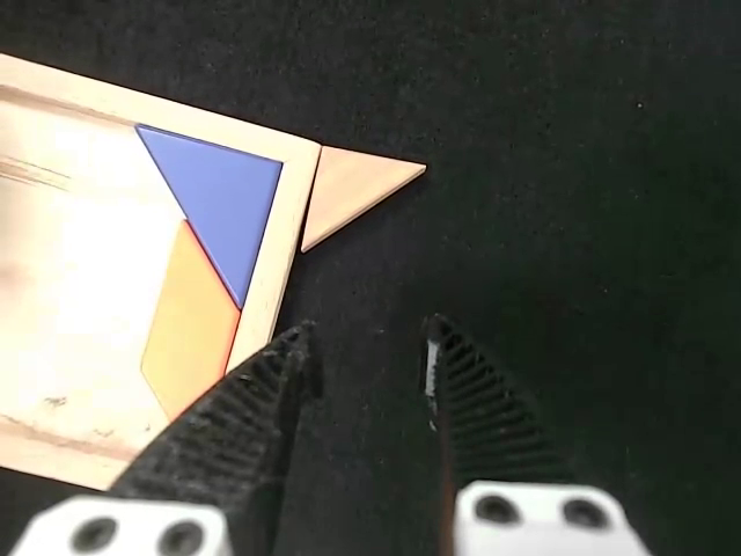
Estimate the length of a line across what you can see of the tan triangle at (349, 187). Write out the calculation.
Actual size ≈ 2.5 cm
Endpoints: (322, 147), (365, 210)
Apparent size = √((365 − 322)² + (210 − 147)²) = 76 px
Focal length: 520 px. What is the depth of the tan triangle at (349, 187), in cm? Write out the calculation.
Depth = focal length × actual size / apparent size = 520 × 2.5 / 76 = 17.1 cm
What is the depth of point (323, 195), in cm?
17.0
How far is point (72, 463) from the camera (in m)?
0.165
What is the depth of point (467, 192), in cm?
17.9
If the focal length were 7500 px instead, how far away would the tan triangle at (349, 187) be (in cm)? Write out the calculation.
Depth = focal length × actual size / apparent size = 7500 × 2.5 / 76 = 246.7 cm
